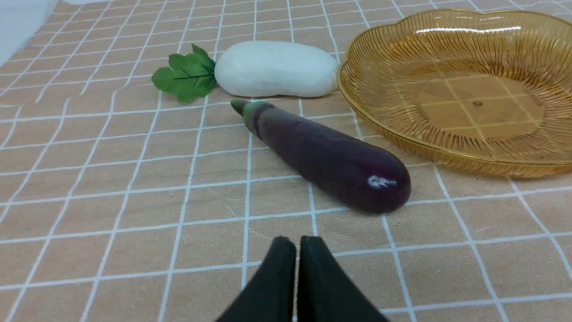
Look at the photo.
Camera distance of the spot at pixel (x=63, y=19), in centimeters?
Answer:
61.6
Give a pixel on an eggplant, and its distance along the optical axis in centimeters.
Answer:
(x=330, y=161), 25.9 centimeters
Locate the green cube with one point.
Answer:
green cube not found
